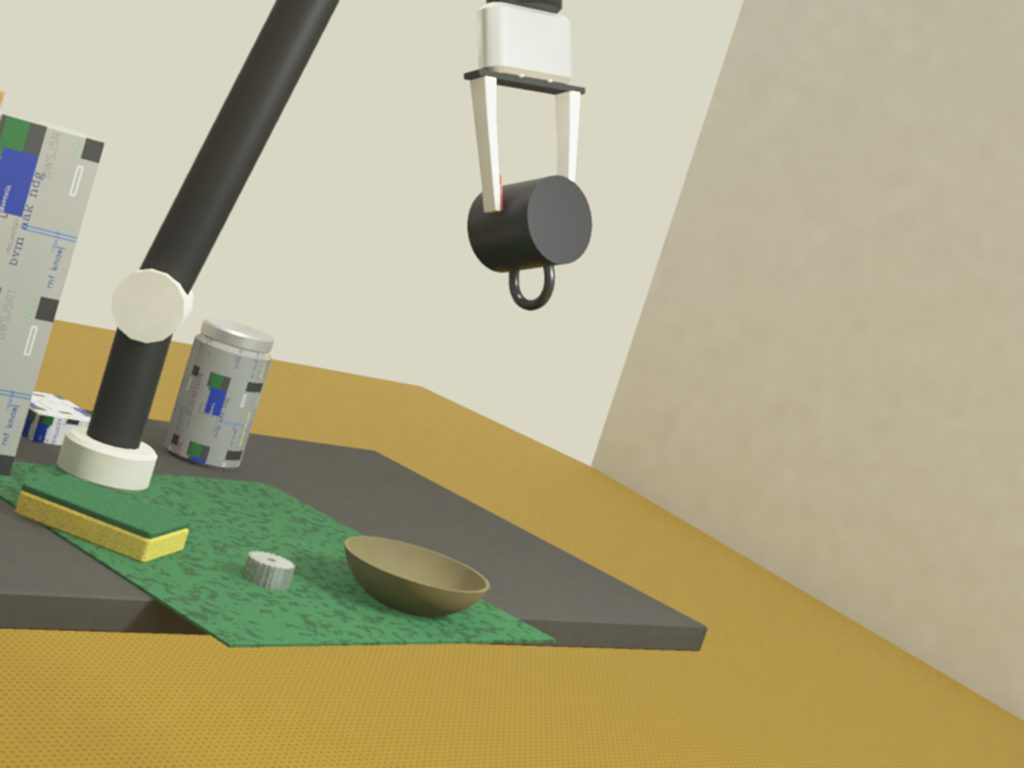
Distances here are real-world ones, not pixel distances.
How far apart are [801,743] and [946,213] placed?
231.9cm

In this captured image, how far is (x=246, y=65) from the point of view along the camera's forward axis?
1455 mm

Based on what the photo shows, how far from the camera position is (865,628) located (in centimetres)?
552.4

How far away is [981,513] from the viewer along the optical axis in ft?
17.138

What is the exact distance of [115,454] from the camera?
4.819 feet

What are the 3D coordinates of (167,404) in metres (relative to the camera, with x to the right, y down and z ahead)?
(-1.115, 0.066, 5.525)

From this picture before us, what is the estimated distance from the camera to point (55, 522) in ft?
4.282

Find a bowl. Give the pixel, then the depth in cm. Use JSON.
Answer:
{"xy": [415, 569], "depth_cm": 146.2}

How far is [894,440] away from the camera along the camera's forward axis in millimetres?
5611

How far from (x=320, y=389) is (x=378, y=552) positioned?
5.412 meters

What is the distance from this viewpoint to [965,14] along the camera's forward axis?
5752 millimetres

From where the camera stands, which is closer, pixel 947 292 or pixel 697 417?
pixel 947 292

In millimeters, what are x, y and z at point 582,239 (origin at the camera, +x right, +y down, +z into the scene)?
(62, -126, 1491)

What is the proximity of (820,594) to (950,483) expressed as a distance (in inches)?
25.77

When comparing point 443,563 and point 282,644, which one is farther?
point 443,563

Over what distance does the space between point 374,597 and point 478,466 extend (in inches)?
190.64

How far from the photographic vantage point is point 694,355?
664.6cm

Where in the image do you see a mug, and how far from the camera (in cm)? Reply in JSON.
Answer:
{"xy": [531, 232], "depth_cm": 145.1}

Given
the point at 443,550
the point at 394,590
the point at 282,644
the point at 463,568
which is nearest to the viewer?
the point at 282,644
